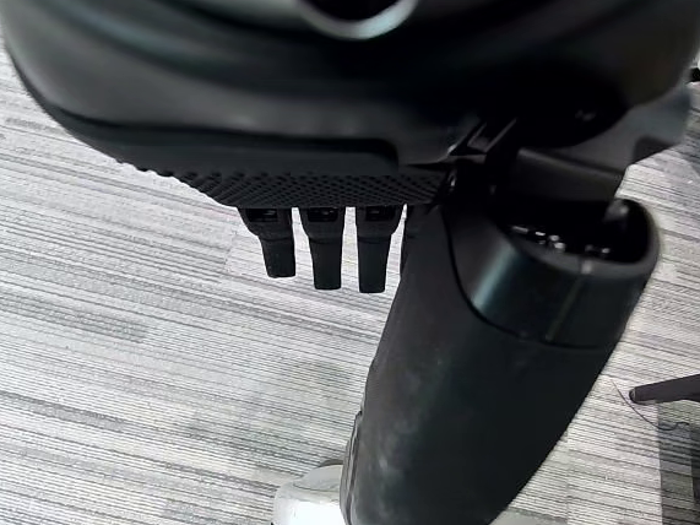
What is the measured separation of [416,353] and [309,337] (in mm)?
486

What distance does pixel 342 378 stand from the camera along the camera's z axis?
516 millimetres

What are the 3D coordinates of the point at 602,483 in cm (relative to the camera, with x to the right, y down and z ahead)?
(34.3, 30.1, 49.1)

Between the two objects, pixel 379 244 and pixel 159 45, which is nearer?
pixel 159 45

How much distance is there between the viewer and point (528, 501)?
477 mm

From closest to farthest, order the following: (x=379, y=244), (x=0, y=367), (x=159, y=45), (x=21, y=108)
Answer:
1. (x=159, y=45)
2. (x=379, y=244)
3. (x=0, y=367)
4. (x=21, y=108)

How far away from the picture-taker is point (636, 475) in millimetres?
497

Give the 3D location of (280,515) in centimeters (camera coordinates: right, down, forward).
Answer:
(-4.1, 15.1, 21.9)

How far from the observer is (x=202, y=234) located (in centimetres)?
58.1

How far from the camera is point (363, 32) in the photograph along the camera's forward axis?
0.148 feet

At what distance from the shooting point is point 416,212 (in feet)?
0.328

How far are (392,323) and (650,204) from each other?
82.3cm

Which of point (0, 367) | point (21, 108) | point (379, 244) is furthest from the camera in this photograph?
point (21, 108)

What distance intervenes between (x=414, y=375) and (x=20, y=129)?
31.80 inches

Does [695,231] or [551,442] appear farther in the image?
[695,231]

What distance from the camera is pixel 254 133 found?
57 millimetres

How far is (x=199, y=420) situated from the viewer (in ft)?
1.574

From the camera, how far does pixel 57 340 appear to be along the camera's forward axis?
0.502 metres

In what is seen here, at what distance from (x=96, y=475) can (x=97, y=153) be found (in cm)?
47.0

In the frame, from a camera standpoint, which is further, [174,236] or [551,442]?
[174,236]

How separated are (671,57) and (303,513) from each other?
245mm

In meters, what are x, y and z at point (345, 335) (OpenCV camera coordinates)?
(-0.006, 0.106, 0.540)
